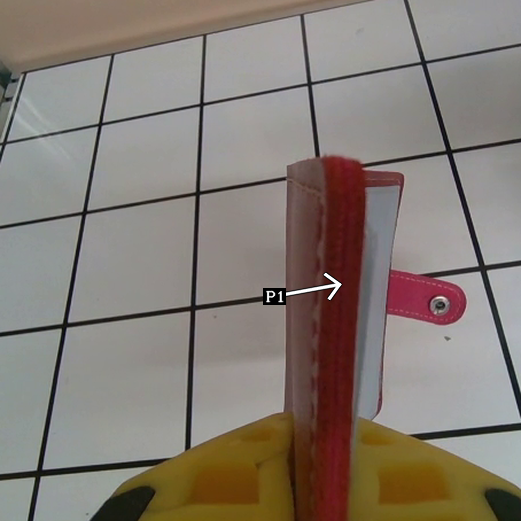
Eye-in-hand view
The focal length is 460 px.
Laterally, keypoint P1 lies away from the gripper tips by 0.1 in right.
